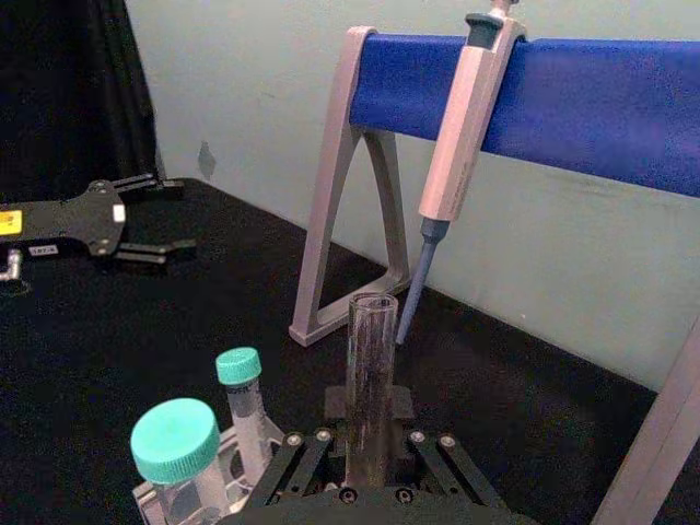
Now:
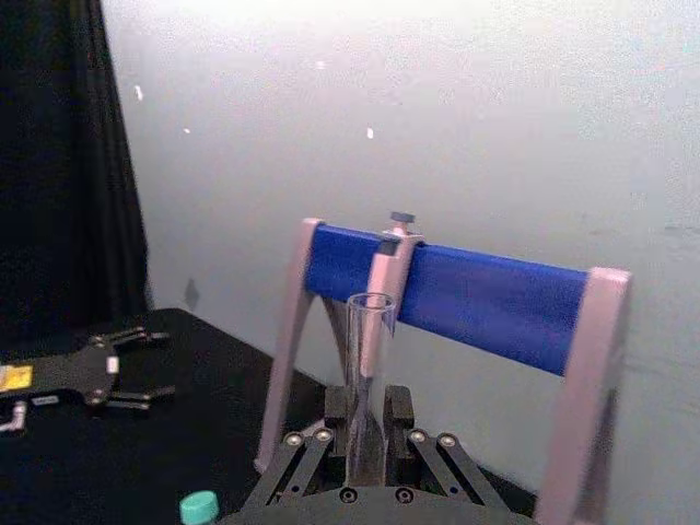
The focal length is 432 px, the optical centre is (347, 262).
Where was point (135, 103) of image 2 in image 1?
out of view
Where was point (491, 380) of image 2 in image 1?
[568, 240]
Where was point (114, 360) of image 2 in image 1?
[120, 208]
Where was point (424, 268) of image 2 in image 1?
[524, 73]
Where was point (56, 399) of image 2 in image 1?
[55, 249]
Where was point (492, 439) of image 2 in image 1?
[559, 308]
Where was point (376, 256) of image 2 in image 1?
[464, 50]
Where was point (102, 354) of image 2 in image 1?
[105, 202]
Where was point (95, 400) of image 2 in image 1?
[101, 251]
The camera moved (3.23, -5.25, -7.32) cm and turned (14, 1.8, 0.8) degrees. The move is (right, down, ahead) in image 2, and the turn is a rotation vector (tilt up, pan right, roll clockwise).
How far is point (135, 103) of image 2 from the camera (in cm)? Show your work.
Match in image 1: out of view, so can't triangulate
Estimated depth ≈ 89.2 cm
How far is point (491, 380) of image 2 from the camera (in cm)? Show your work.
Match in image 1: (568, 240)
Lens distortion: small
Corrected for the turn = (568, 240) rotated by (-14, -1.8, -0.8) degrees = (555, 343)
Shift in x = 555 - 491 = 64 px
Pixels from centre = 555 - 347 = 208 px
Depth = (focal length · move right - pixels from centre · move ahead) / shift = (432 · 3.23 - 208 · (-7.32)) / 64 = (1395.36 - (-1522.56)) / 64 = 2917.92 / 64 = 45.6 cm
